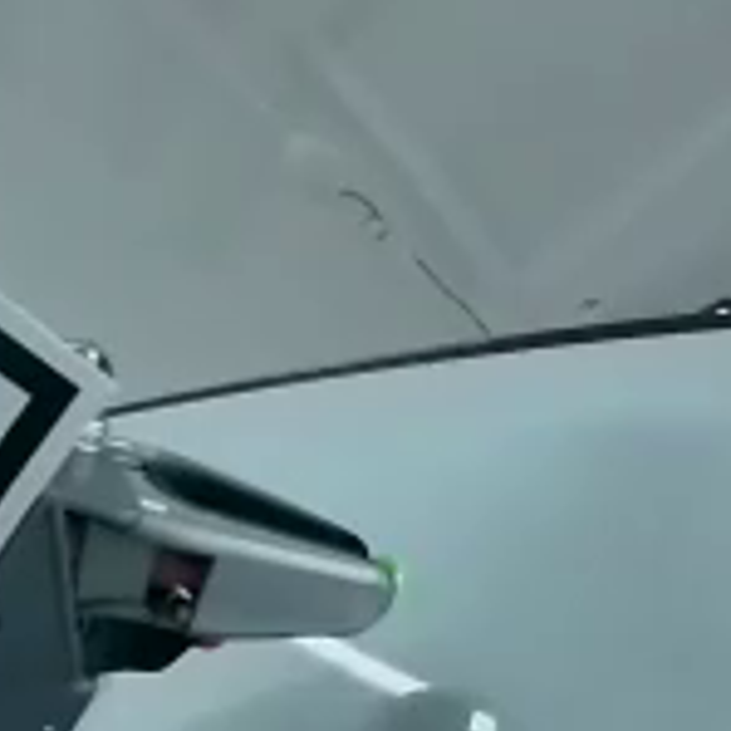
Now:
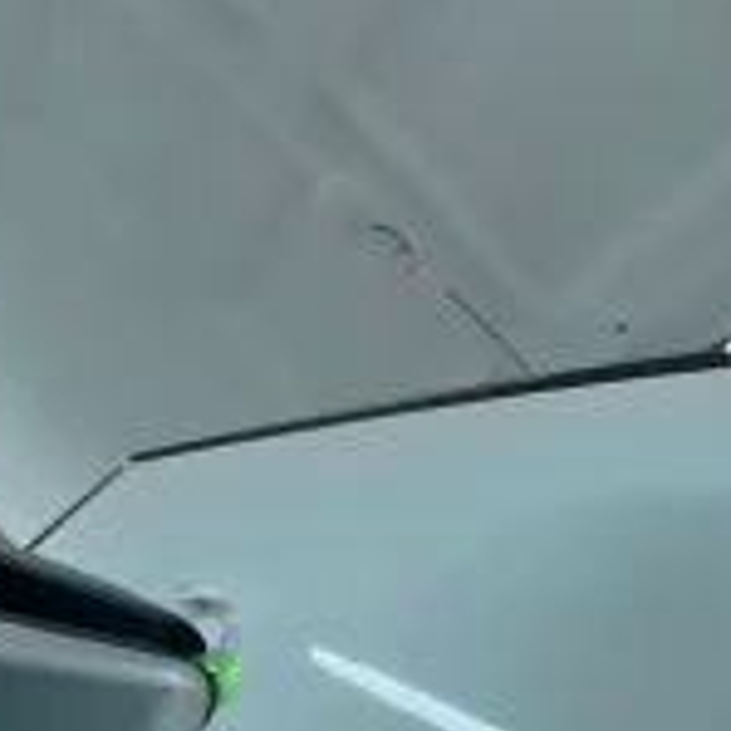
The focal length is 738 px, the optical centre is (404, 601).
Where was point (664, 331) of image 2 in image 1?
[630, 304]
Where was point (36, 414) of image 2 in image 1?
hidden
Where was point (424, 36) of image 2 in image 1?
[405, 8]
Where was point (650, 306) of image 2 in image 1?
[617, 283]
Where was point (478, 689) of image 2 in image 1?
[430, 650]
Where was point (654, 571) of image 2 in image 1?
[609, 537]
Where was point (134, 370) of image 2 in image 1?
[102, 334]
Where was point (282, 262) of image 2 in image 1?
[253, 227]
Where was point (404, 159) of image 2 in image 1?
[380, 126]
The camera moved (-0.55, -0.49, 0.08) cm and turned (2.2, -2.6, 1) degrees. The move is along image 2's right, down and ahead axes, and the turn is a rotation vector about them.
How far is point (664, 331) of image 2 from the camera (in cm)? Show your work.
In image 1: (630, 304)
Lens distortion: too large to triangulate
Depth by eye ~ 229.3 cm
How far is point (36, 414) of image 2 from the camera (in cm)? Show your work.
In image 1: hidden, so can't triangulate
Depth by eye ~ 316.6 cm
